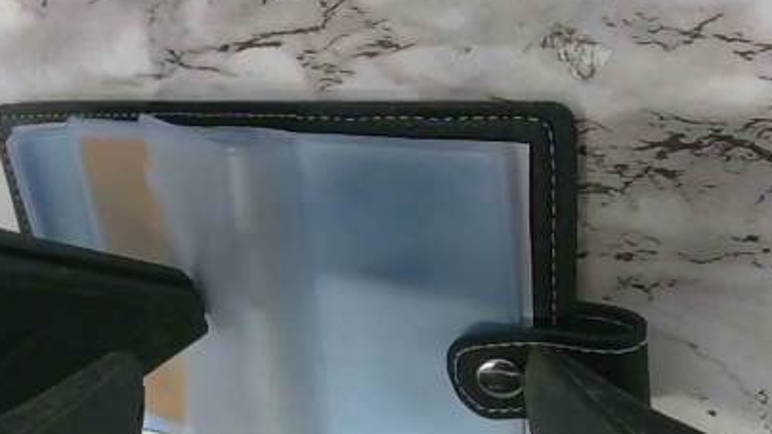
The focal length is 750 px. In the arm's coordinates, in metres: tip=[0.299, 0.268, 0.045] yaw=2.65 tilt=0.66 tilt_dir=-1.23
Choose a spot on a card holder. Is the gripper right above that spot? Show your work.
Card holder: pixel (350, 236)
Where the gripper would land: (383, 319)
Gap right in the picture ≈ -0.008 m
Gap up in the picture ≈ 0.019 m
Picture right, in the arm's axes = (cos(yaw), sin(yaw)) = (cos(2.65), sin(2.65)) = (-0.882, 0.472)
Picture up, in the arm's axes = (-sin(yaw), cos(yaw)) = (-0.472, -0.882)
Move = gap right × picture right + gap up × picture up = -0.008 × (-0.882, 0.472) + 0.019 × (-0.472, -0.882) = (-0.002, -0.021) m
New position = tip + move = (0.299, 0.268) + (-0.002, -0.021) = (0.297, 0.247) m
Length of the move = √((-0.002)² + (-0.021)²) = 0.021 m
Lined up (within 0.02 m)? 0.021 ≥ 0.02, so no
